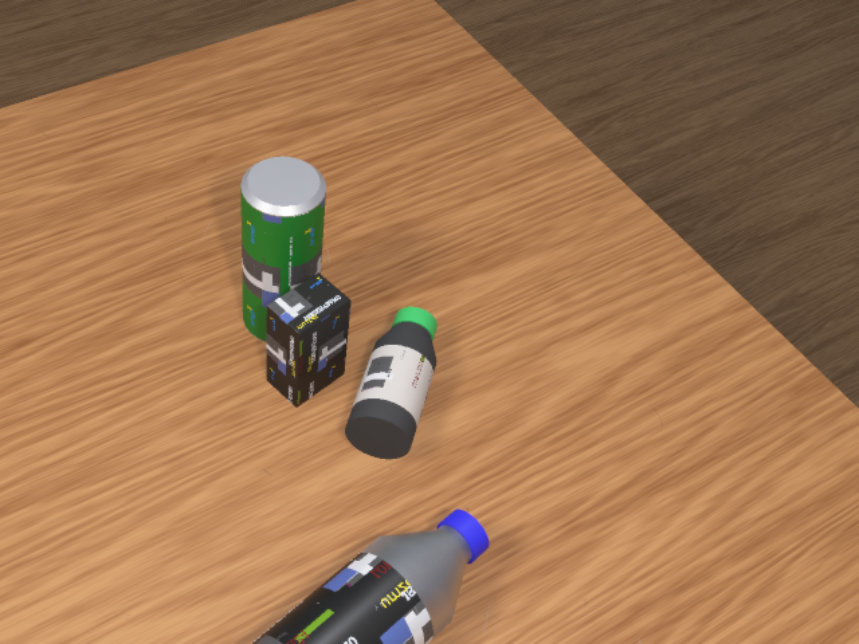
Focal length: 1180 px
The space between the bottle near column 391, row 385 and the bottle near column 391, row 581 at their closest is 5.8 centimeters.
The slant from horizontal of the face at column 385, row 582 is 0°.
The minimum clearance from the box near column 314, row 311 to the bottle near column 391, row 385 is 1.6 centimeters.
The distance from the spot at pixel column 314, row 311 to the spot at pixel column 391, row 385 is 6.8 centimeters.
